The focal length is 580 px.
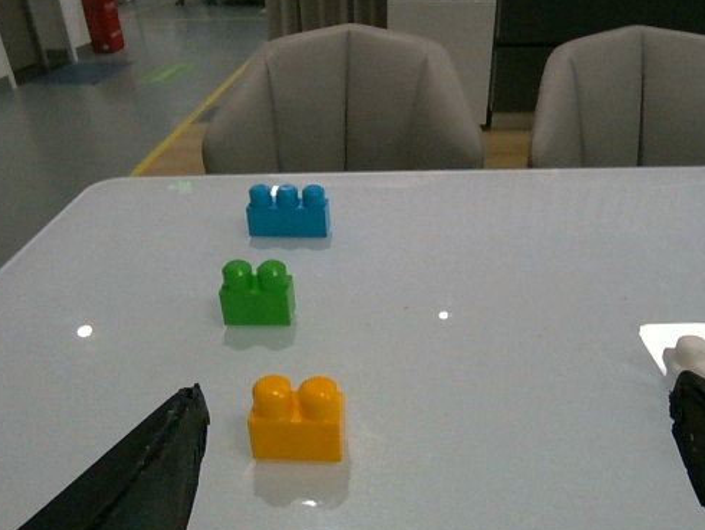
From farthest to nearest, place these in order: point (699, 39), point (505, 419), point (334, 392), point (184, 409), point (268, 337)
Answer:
point (699, 39)
point (268, 337)
point (505, 419)
point (334, 392)
point (184, 409)

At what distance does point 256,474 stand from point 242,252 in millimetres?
320

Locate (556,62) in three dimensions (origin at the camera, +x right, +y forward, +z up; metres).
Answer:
(0.368, 1.016, 0.365)

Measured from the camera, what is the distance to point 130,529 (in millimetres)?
76

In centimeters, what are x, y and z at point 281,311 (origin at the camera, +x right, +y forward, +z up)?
(-6.6, 53.5, -4.3)

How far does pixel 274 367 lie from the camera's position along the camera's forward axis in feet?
1.630

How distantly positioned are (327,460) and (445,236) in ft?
1.188

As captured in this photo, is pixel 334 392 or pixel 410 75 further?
pixel 410 75

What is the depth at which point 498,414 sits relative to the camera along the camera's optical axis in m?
0.443

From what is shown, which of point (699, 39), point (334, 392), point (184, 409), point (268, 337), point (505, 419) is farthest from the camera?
point (699, 39)

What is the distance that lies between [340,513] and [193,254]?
38.8 cm

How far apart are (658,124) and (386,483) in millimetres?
907

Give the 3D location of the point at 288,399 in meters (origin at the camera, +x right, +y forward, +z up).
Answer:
(-0.043, 0.387, -0.090)

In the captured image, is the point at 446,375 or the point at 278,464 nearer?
the point at 278,464

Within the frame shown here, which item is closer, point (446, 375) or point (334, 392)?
point (334, 392)

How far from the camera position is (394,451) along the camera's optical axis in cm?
41.5

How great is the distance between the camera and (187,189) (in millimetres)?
846

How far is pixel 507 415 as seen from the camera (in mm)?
441

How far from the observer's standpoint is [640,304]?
0.561 meters

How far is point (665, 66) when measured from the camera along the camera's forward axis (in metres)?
0.989

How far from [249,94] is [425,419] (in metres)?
0.747

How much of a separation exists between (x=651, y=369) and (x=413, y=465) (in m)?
0.228

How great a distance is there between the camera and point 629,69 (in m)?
0.995
